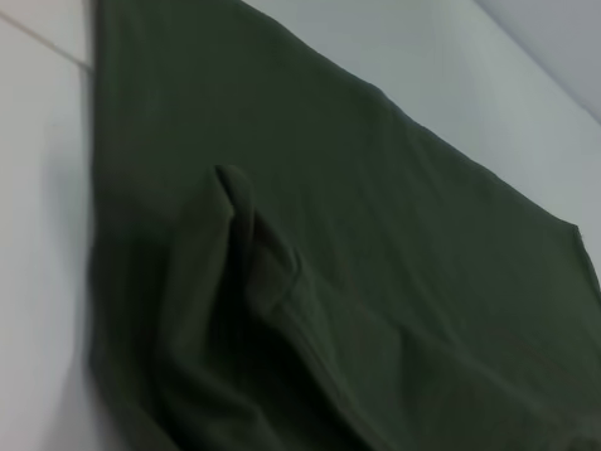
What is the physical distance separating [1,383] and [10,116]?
10.6 cm

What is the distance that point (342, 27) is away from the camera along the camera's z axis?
0.585m

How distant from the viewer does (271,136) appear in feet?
1.324

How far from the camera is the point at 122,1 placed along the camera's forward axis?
1.201 ft

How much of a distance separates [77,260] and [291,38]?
27.4cm

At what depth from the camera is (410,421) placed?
35.2 centimetres

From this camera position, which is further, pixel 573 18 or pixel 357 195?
pixel 573 18

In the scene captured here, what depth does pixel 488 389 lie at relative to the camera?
42.6 cm

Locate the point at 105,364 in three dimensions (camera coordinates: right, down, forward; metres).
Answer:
(-0.062, 0.044, 0.240)

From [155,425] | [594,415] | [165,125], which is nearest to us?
[155,425]

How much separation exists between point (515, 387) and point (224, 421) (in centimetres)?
24.5

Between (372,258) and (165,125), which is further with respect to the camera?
(372,258)

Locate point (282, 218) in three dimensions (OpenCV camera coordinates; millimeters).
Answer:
(-8, -3, 368)

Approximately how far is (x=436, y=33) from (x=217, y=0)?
0.389 m

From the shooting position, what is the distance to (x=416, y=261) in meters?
0.450

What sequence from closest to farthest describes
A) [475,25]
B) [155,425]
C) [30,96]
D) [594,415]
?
[155,425]
[30,96]
[594,415]
[475,25]

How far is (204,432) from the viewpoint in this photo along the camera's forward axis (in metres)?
0.250

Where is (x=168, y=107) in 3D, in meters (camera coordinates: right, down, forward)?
(-0.060, -0.054, 0.347)

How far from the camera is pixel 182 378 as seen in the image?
0.256 meters

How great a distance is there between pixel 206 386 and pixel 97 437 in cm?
4.5

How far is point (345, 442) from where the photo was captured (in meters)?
0.306

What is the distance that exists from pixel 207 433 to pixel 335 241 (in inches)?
6.39

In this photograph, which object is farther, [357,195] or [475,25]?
[475,25]
